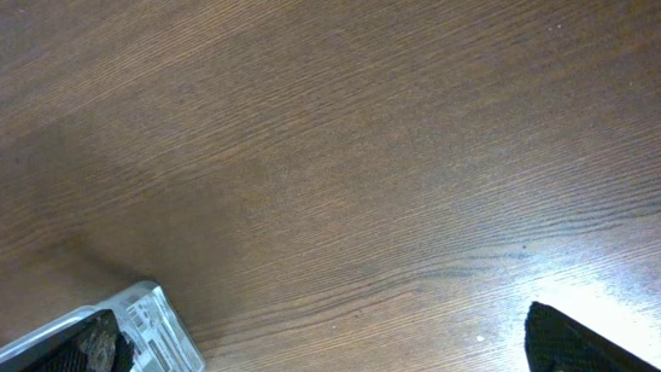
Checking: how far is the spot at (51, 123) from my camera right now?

The spot at (51, 123) sits about 0.366 metres away.

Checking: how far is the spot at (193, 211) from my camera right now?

The spot at (193, 211) sits about 0.364 metres away.

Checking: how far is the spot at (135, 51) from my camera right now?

The spot at (135, 51) sits about 0.351 metres away.

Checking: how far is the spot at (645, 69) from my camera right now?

The spot at (645, 69) sits about 0.321 metres away.

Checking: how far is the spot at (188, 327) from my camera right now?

The spot at (188, 327) sits about 0.379 metres away.

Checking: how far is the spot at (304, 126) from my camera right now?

The spot at (304, 126) sits about 0.347 metres away.

